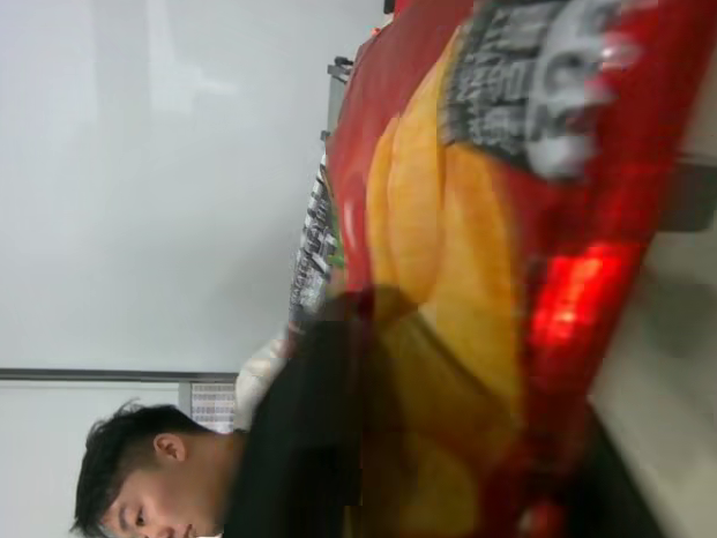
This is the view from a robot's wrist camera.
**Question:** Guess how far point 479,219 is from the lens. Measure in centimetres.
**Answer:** Maybe 6.4 cm.

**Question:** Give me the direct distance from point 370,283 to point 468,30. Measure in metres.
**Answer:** Roughly 0.047 m.

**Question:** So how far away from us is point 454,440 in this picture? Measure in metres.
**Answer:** About 0.065 m.

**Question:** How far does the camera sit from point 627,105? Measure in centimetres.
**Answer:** 6.3 cm or so.

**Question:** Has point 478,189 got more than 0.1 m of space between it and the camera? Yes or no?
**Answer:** No.

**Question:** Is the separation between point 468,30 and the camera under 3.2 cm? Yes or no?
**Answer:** No.

